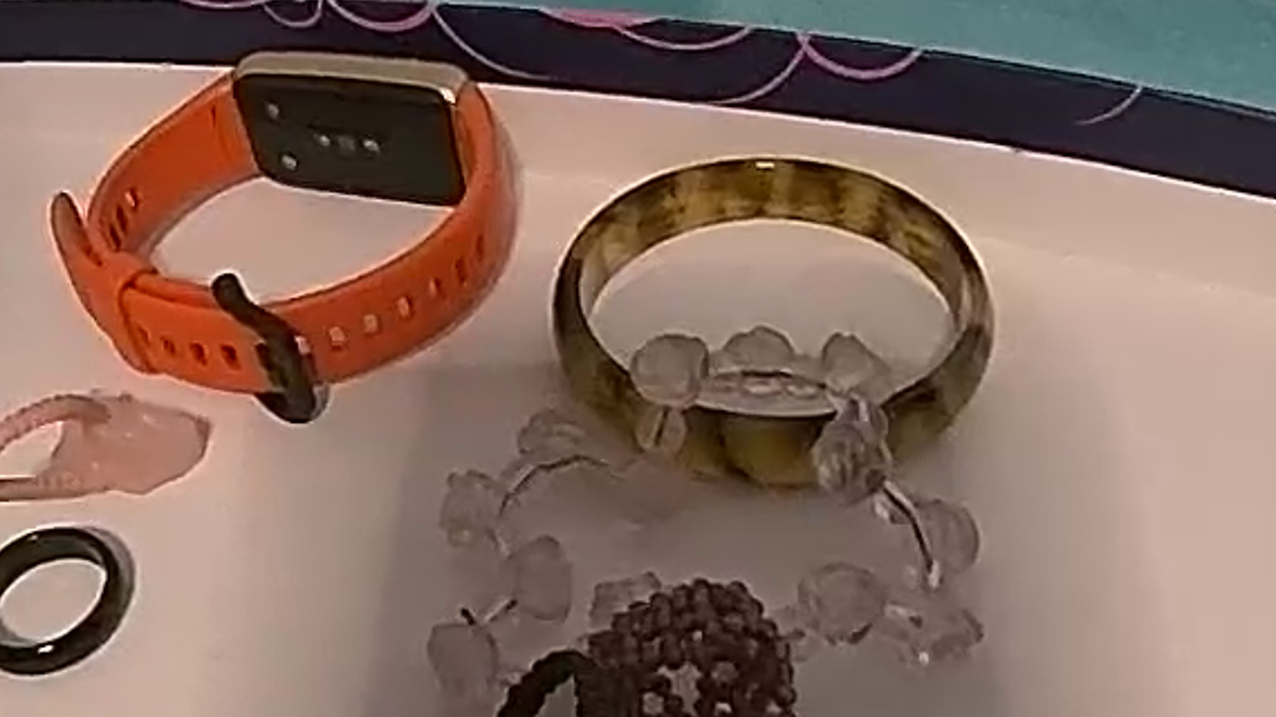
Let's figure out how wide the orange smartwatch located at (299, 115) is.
About 2.6 inches

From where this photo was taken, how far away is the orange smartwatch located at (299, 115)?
About 8.6 inches

